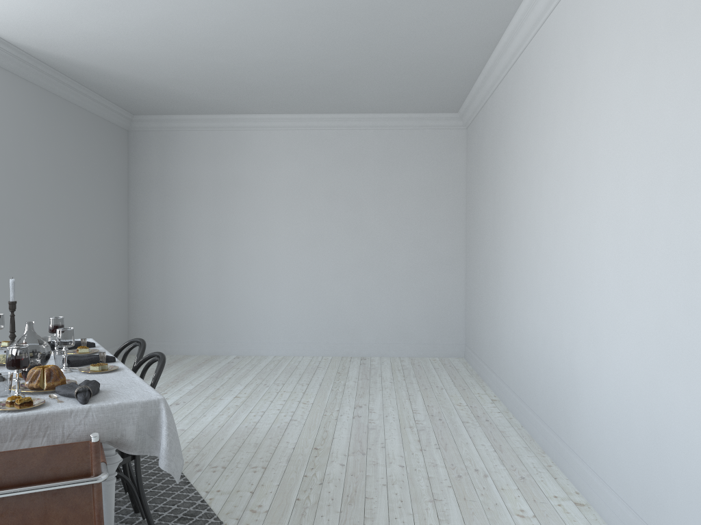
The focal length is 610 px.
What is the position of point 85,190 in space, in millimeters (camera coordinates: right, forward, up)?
(-3187, 7311, 870)

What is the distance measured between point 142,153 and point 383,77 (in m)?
3.85

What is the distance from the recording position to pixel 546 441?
4367 mm

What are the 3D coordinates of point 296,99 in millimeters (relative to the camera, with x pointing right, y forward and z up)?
(-675, 7531, 2025)

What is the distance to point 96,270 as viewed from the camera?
7.61 m

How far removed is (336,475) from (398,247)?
485cm

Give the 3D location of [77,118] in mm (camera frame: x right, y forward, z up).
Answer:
(-3193, 7087, 1682)

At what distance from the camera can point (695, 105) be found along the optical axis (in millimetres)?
2385

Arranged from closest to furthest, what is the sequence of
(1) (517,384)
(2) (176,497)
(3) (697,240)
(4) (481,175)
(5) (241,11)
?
1. (3) (697,240)
2. (2) (176,497)
3. (5) (241,11)
4. (1) (517,384)
5. (4) (481,175)

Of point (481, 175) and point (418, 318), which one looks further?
point (418, 318)

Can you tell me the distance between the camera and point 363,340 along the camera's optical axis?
8452 mm

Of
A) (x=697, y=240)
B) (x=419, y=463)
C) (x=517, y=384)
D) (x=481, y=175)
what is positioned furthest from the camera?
(x=481, y=175)

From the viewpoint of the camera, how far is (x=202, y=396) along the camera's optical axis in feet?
19.9

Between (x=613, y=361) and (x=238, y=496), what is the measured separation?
2238 millimetres

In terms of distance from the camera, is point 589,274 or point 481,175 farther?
point 481,175

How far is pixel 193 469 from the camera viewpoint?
3.99 metres

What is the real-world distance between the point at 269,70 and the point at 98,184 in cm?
285

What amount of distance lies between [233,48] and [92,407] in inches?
166

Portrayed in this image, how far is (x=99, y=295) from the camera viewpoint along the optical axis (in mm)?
7687

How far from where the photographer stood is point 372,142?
842 cm

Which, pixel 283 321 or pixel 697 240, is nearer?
pixel 697 240

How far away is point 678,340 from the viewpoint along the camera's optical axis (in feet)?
8.24

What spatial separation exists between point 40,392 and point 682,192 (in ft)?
9.12
